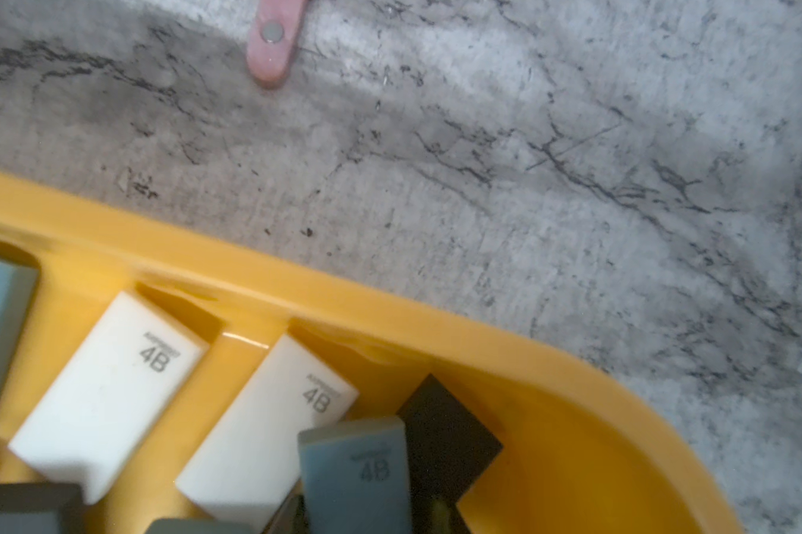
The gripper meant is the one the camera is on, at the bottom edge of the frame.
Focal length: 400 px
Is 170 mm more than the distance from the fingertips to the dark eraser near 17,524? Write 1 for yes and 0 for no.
1
